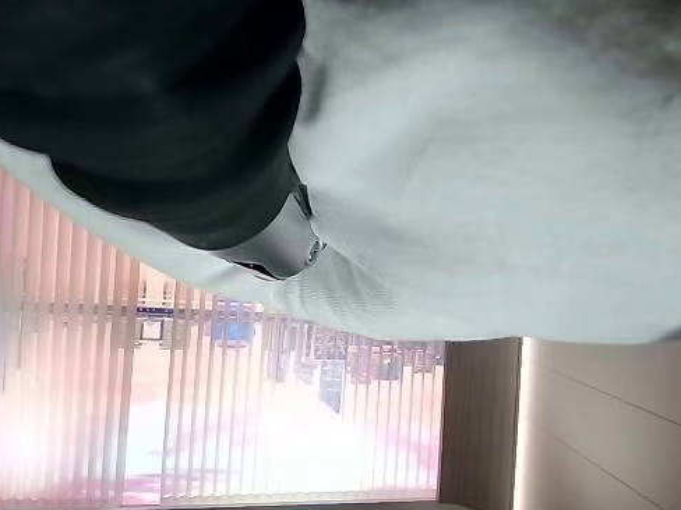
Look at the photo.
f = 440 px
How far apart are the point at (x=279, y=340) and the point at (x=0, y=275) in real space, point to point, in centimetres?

About 107.8 cm

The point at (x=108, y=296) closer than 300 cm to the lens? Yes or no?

Yes

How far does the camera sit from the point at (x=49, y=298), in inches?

About 66.0 in

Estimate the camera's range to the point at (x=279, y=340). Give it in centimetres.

About 183.3 cm

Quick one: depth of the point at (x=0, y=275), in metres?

About 1.640 m

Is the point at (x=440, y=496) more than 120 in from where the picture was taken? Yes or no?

No

